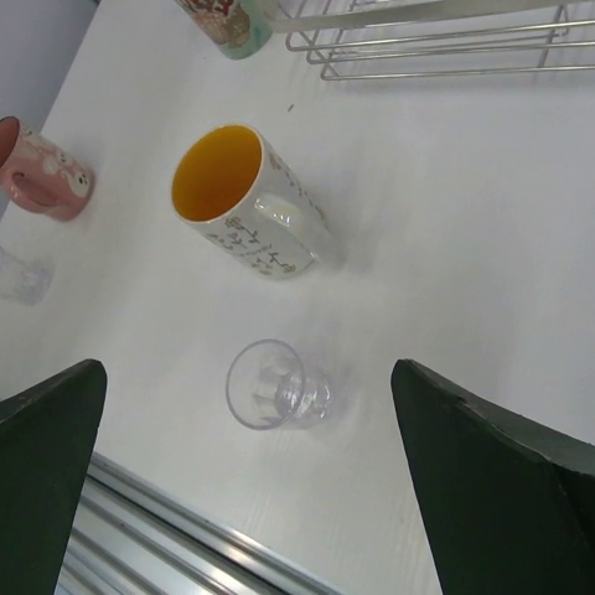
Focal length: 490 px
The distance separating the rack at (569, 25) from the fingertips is thirty-seven centimetres.
